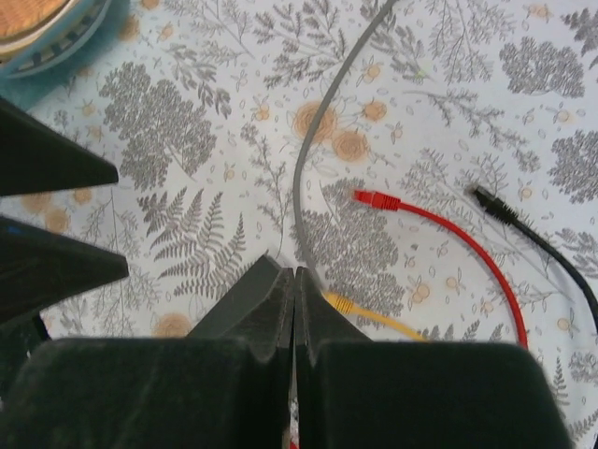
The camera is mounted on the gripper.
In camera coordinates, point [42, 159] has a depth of 8.5 in.
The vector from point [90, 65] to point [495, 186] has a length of 16.8 in.
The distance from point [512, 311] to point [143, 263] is 13.0 in.
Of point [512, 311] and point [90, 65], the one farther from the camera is point [90, 65].
